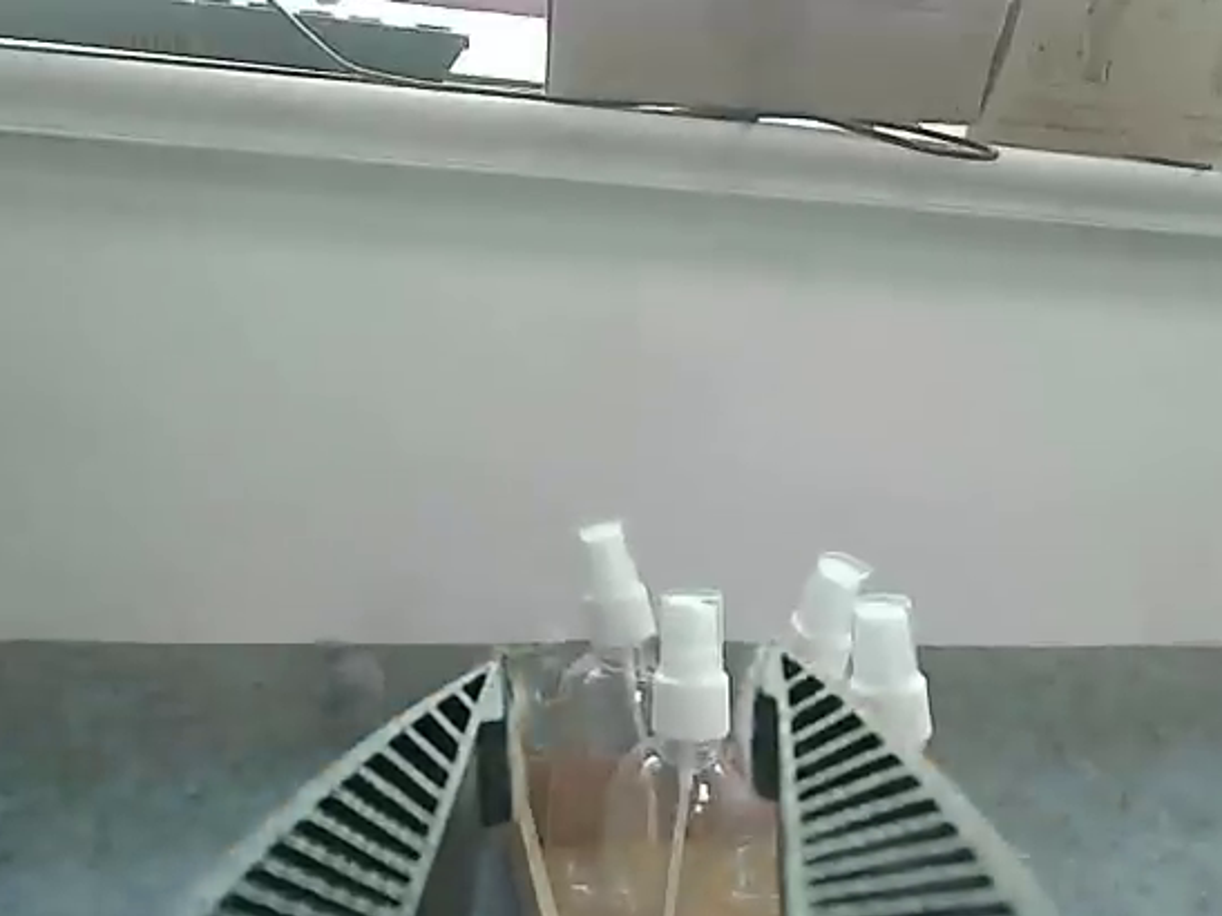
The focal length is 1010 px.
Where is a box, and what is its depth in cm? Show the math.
Position in the image: (890, 61)
Opposite edges: (548, 61), (999, 61)
Size in the image = 999 - 548 = 451 px
Real size ~ 17.2 cm
Depth = focal length * real size / size in the image = 1010 * 17.2 / 451 = 38.5 cm
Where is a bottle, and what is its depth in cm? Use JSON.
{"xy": [657, 832], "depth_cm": 30.3}
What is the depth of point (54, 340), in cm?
44.5
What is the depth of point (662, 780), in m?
0.301
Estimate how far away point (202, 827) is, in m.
0.393
